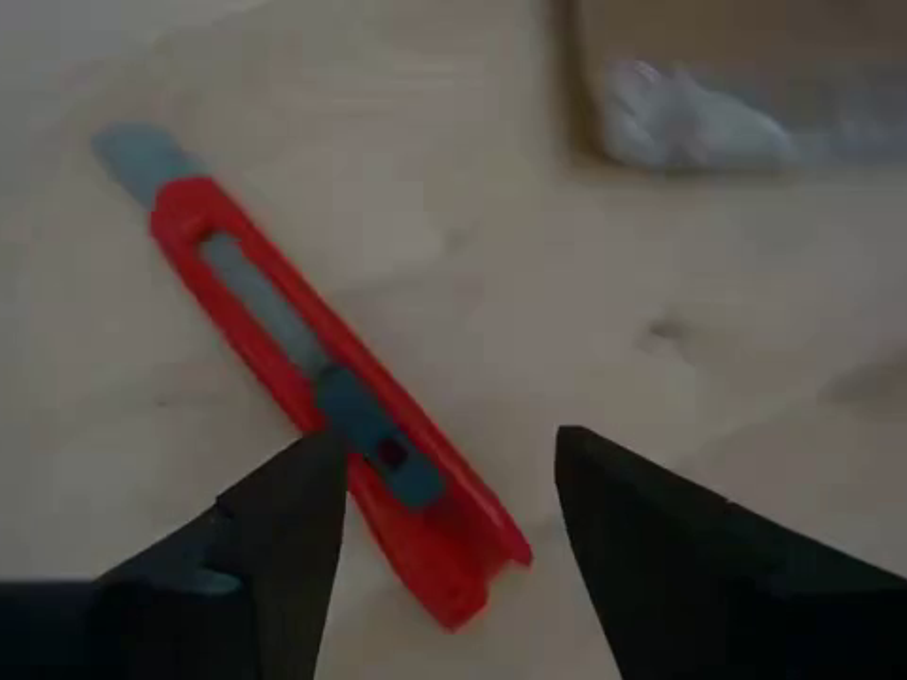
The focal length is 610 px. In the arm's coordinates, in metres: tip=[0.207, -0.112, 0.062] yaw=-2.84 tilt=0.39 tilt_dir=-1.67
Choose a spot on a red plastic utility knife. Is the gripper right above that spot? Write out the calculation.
Red plastic utility knife: at (327, 369)
Where the gripper would land: (404, 417)
Gap right in the picture ≈ -0.020 m
Gap up in the picture ≈ 0.014 m
Picture right, in the arm's axes = (cos(yaw), sin(yaw)) = (cos(-2.84), sin(-2.84)) = (-0.955, -0.297)
Picture up, in the arm's axes = (-sin(yaw), cos(yaw)) = (0.297, -0.955)
Move = gap right * picture right + gap up * picture up = -0.020 * (-0.955, -0.297) + 0.014 * (0.297, -0.955) = (0.023, -0.007) m
Goal = tip + move = (0.207, -0.112) + (0.023, -0.007) = (0.230, -0.119) m
Distance to move = sqrt(0.023^2 + (-0.007)^2) = 0.024 m
Lined up (within 0.02 m)? 0.024 >= 0.02, so no
